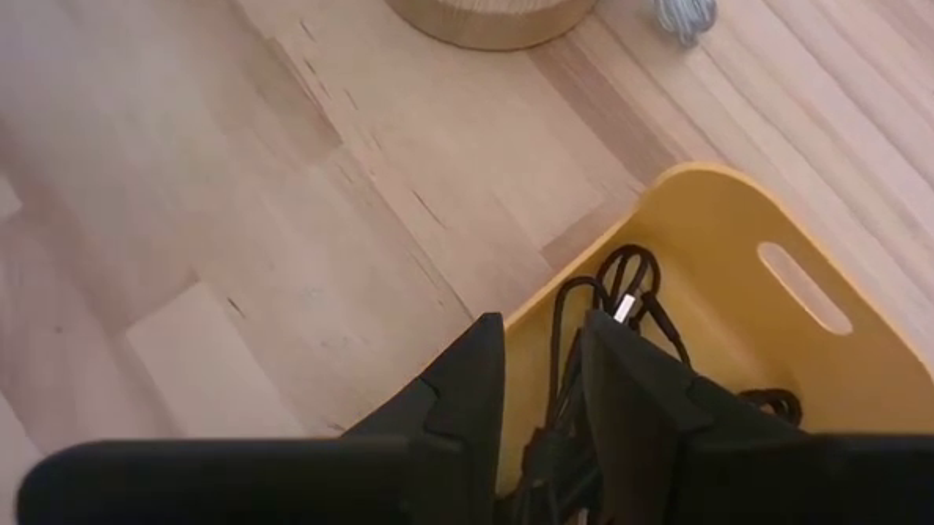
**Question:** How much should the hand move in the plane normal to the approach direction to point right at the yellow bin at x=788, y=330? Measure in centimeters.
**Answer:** right by 11.7 cm, down by 5.9 cm

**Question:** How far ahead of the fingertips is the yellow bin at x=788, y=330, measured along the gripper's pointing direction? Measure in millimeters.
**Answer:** 101 mm

